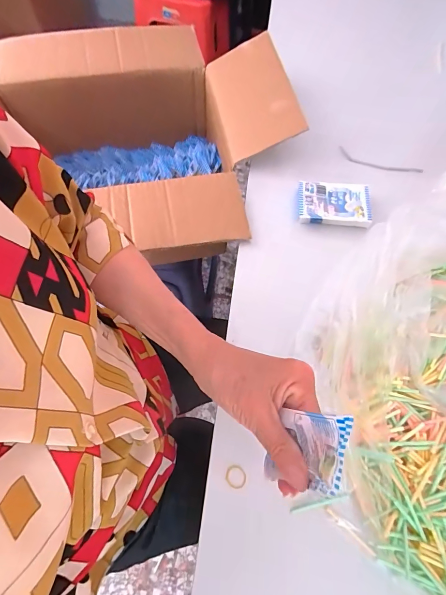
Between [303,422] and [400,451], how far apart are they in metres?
0.198

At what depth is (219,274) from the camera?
45.23 inches

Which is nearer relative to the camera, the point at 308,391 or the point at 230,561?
the point at 308,391

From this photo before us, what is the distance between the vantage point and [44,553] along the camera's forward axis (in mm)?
184

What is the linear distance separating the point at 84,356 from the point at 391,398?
0.325 metres

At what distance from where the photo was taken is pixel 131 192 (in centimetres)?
47.2

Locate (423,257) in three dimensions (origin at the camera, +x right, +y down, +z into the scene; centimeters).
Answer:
(27.4, -5.5, 43.6)

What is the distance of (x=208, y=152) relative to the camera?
630 millimetres

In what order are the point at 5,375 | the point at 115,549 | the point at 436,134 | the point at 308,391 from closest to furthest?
the point at 5,375 < the point at 308,391 < the point at 115,549 < the point at 436,134

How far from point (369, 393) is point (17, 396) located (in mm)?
339

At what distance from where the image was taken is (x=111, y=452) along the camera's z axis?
0.893 ft

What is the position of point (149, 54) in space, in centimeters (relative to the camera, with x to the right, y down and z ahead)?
(-13.9, -45.9, 60.3)

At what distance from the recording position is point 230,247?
1220 millimetres

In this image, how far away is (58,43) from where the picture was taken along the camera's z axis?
22.35 inches

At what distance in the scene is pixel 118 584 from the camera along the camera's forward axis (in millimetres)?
819

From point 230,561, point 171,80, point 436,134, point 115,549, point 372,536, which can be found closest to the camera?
point 372,536

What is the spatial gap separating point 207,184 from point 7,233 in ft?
1.105

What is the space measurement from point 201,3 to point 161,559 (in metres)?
1.599

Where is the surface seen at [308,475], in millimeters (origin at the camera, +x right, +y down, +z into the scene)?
(58, 119, 213)

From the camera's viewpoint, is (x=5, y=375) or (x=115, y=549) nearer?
(x=5, y=375)

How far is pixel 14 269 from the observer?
19.1cm

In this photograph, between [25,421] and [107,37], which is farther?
[107,37]

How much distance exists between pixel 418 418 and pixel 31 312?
0.394m
